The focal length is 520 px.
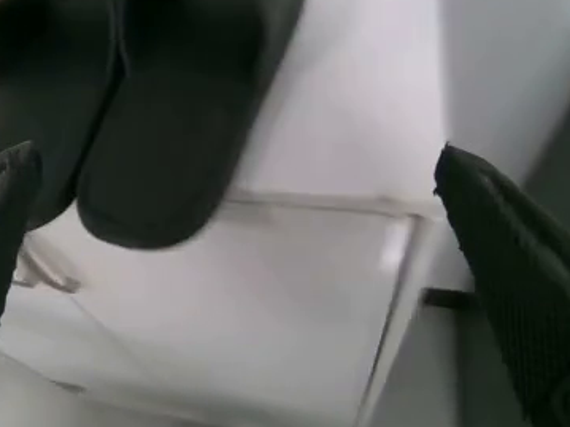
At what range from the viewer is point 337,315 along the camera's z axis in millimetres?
443

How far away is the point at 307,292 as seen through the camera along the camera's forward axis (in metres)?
0.411

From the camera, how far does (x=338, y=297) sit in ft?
1.339

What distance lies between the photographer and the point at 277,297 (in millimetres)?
427

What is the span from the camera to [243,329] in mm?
514

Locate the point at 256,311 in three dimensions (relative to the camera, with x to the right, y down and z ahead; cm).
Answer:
(-2.7, 8.6, 46.3)

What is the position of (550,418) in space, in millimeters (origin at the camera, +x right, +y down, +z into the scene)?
(43, 33, 94)

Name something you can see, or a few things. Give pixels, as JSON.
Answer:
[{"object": "black slippers", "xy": [137, 75]}]

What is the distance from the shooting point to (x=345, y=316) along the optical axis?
1.453ft

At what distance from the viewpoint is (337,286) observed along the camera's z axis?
0.391 metres

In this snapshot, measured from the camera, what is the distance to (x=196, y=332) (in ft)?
1.787
